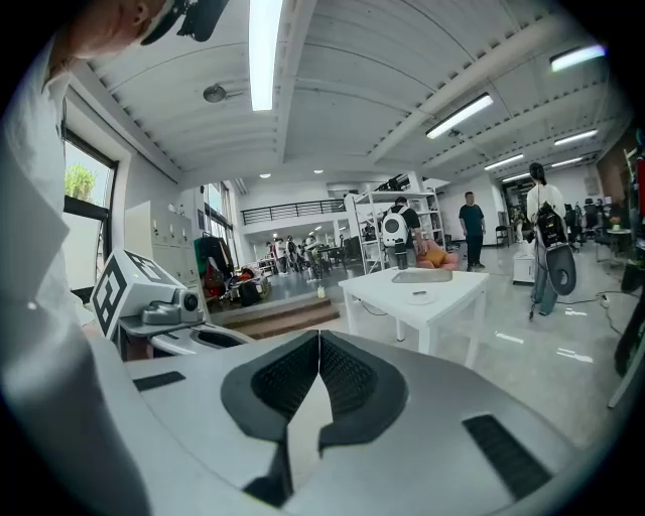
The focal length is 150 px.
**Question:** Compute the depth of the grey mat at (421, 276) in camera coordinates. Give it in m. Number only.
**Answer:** 0.87

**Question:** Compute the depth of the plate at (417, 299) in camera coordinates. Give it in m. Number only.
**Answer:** 0.57

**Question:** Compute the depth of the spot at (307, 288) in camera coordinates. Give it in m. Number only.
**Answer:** 3.26

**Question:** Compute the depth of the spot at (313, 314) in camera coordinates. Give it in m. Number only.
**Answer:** 2.31

